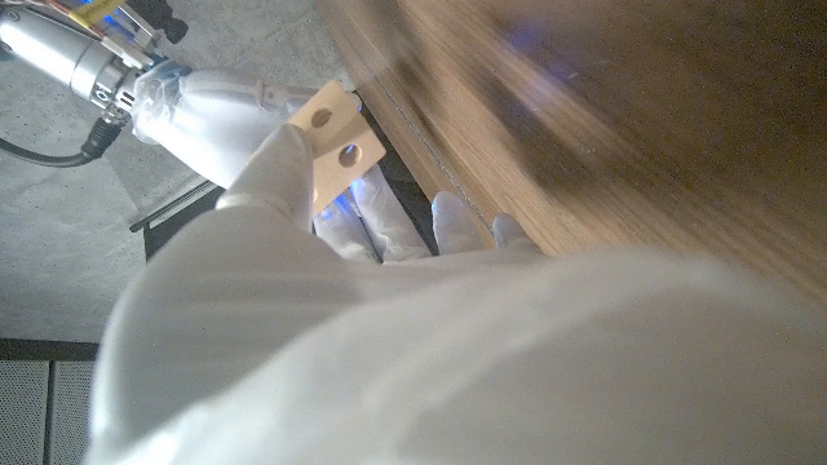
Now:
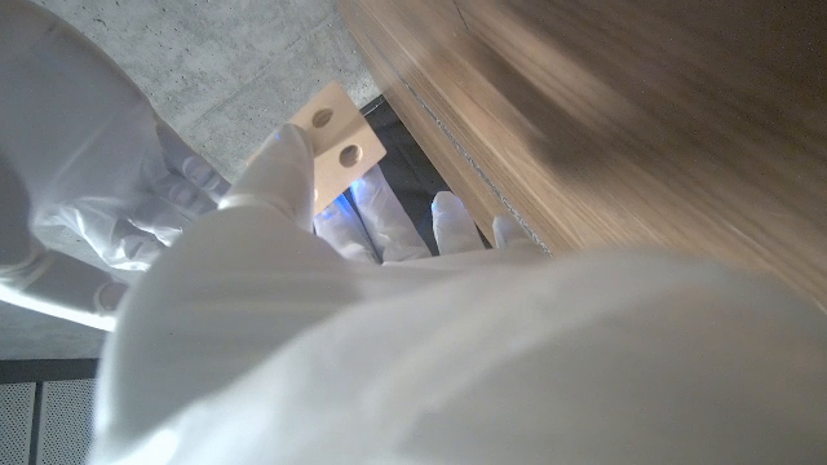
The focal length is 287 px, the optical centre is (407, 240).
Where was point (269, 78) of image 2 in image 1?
[248, 63]
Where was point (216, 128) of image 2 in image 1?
hidden
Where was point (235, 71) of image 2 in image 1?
[216, 53]
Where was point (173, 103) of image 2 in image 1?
hidden
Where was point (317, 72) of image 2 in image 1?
[295, 63]
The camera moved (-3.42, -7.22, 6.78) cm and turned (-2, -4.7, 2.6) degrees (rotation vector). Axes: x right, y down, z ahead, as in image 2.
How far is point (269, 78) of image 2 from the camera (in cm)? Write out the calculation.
In image 1: (248, 63)
Lens distortion: small, but non-square pixels can throw off triangulation
Estimated depth ≈ 74.0 cm
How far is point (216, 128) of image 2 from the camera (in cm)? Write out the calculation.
In image 1: hidden, so can't triangulate
Estimated depth ≈ 76.6 cm
